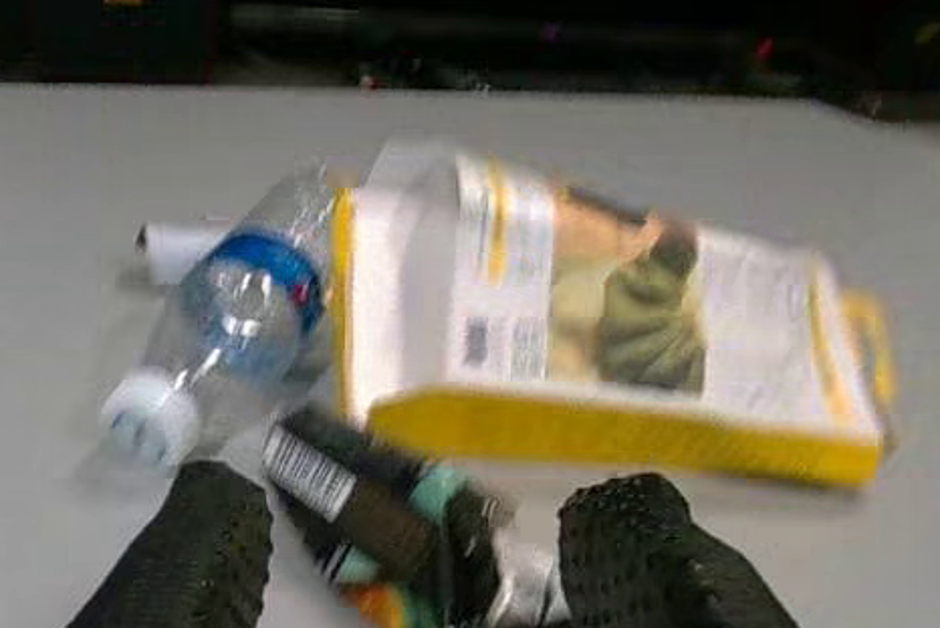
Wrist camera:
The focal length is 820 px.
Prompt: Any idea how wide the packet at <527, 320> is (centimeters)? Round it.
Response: 8 cm

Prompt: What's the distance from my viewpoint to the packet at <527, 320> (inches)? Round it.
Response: 10 in

